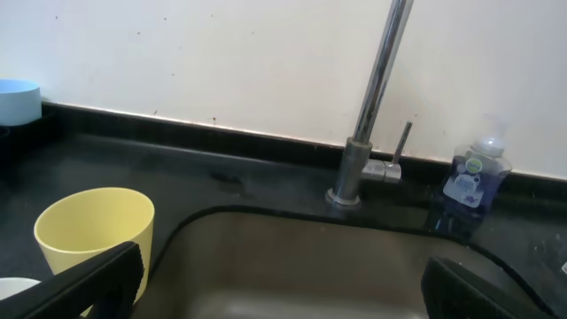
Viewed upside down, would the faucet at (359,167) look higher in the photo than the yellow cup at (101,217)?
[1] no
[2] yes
1
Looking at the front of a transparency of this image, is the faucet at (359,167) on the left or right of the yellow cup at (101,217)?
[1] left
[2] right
2
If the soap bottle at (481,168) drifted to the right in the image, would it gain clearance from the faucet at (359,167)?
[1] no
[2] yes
2
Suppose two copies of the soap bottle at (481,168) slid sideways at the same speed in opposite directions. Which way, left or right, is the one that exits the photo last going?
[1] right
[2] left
2
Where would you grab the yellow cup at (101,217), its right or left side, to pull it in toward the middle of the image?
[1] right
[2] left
1
